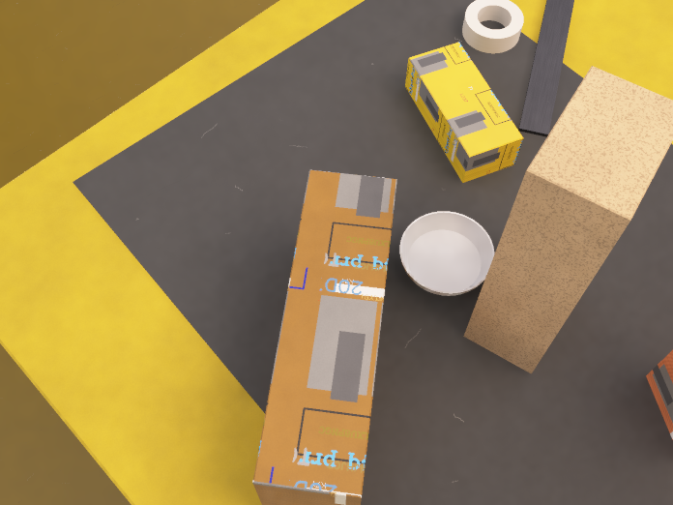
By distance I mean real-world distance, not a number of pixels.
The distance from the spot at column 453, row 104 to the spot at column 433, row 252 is 13.0 cm.
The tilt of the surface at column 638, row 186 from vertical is 90°.
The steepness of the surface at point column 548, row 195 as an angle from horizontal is 90°.
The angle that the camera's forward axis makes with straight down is 30°.
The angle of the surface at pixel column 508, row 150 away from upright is 0°.
